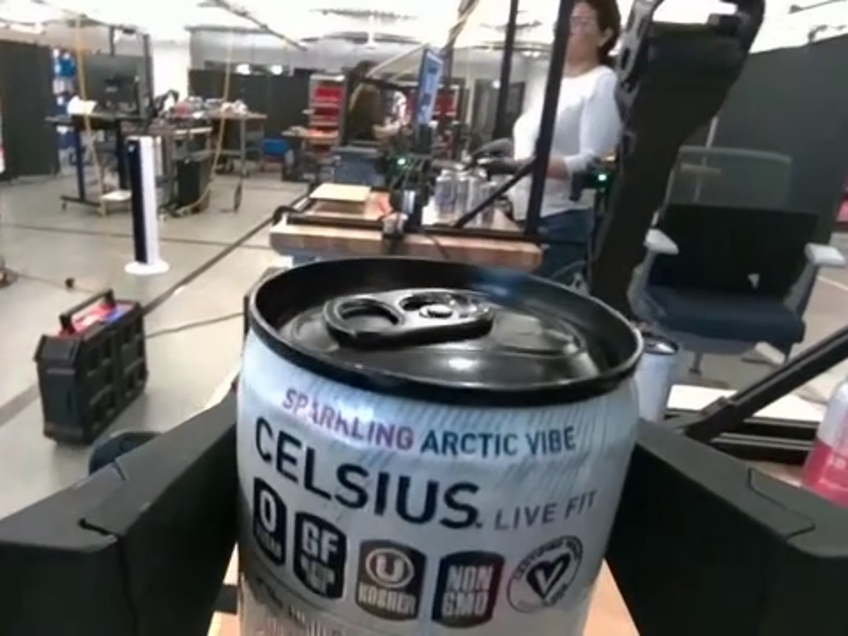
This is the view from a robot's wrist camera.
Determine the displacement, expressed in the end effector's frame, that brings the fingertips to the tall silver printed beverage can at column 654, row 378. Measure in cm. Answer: It's 23.3 cm to the right, 15.4 cm down and 34.2 cm forward.
